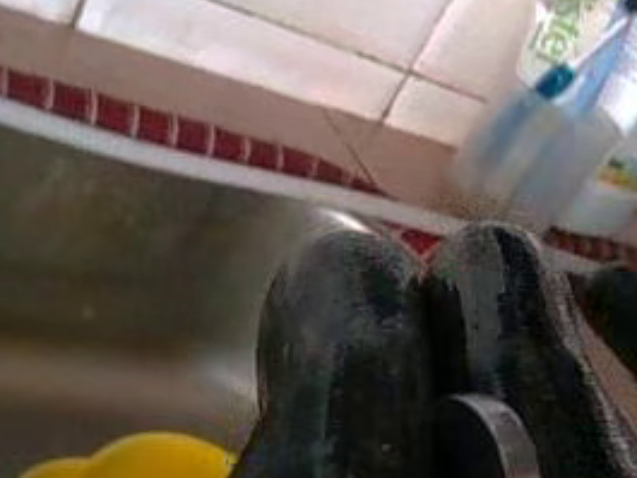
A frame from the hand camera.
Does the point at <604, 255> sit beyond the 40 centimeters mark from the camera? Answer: Yes.
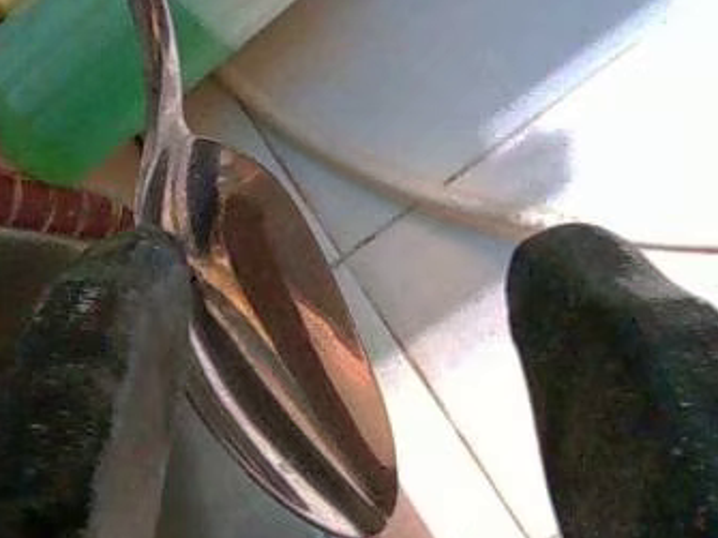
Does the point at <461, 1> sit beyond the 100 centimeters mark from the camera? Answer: No.
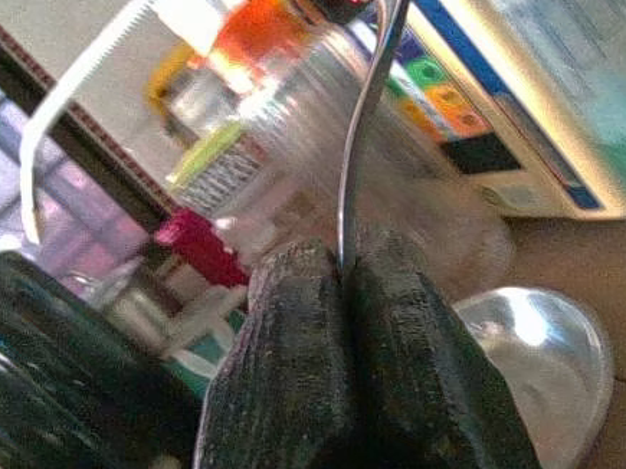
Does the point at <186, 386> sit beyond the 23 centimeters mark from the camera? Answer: Yes.
